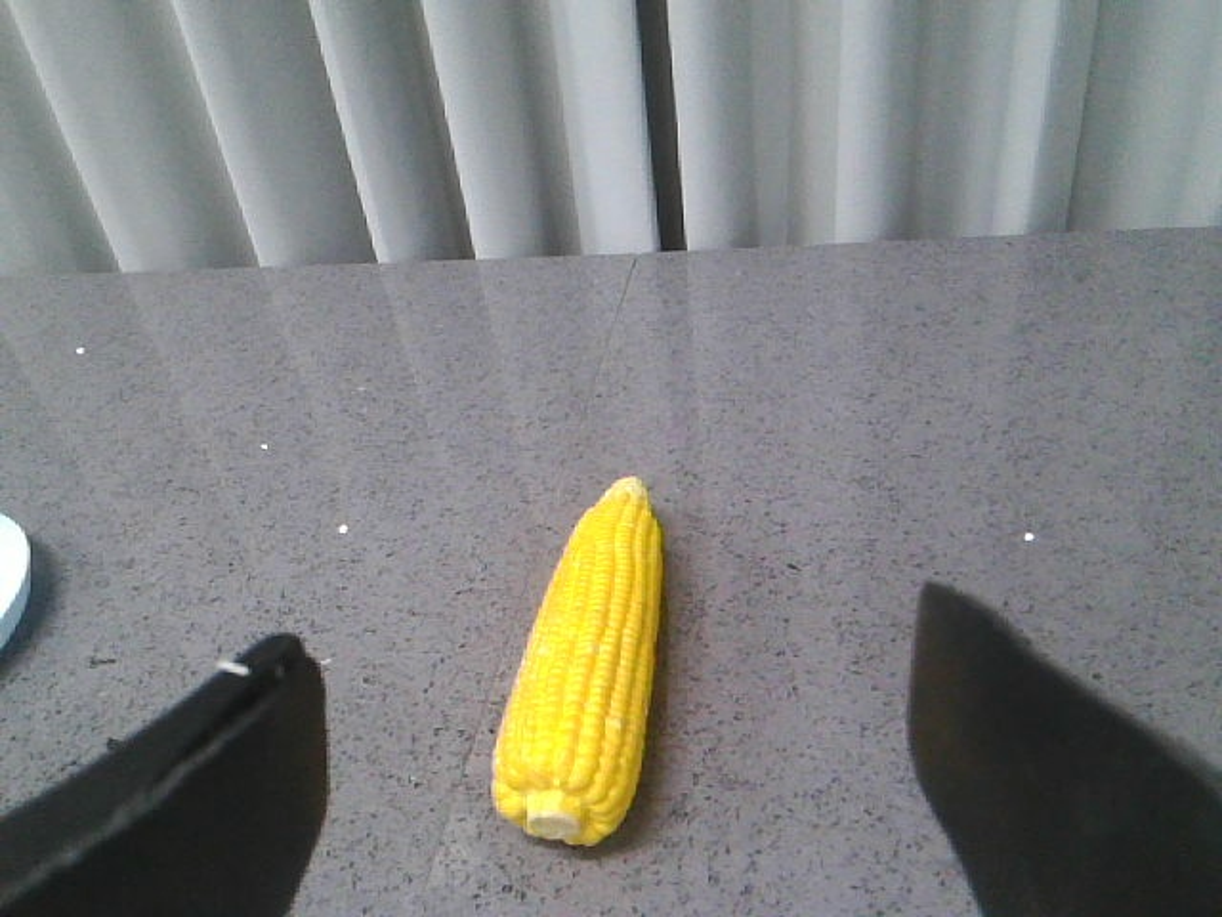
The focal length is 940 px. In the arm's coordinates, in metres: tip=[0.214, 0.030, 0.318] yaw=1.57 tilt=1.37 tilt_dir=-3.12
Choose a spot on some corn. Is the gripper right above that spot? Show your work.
Corn: pixel (583, 665)
Where the gripper would land: below the image
Gap right in the image ≈ -0.035 m
Gap up in the image ≈ 0.159 m
Image right, in the arm's axes = (cos(yaw), sin(yaw)) = (cos(1.57), sin(1.57)) = (0.001, 1.000)
Image up, in the arm's axes = (-sin(yaw), cos(yaw)) = (-1.000, 0.001)
Move = gap right × image right + gap up × image up = -0.035 × (0.001, 1.000) + 0.159 × (-1.000, 0.001) = (-0.159, -0.035) m
New position = tip + move = (0.214, 0.030) + (-0.159, -0.035) = (0.055, -0.005) m
Length of the move = √((-0.159)² + (-0.035)²) = 0.163 m
Lined up (within 0.02 m)? 0.163 ≥ 0.02, so no
